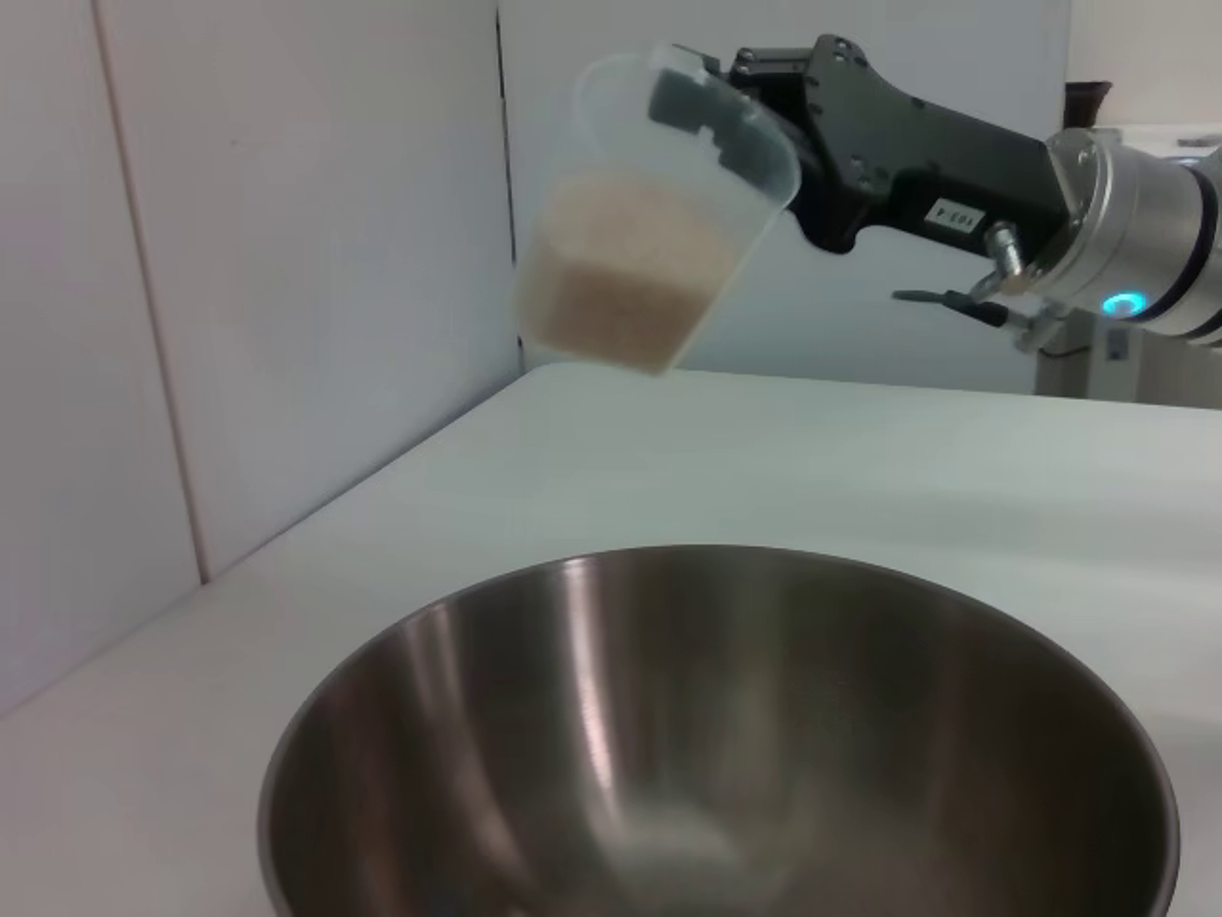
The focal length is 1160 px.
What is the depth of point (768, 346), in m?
0.90
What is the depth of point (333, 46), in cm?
65.0
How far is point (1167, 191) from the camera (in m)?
0.41
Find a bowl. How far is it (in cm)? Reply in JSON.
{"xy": [652, 730], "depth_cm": 40.1}
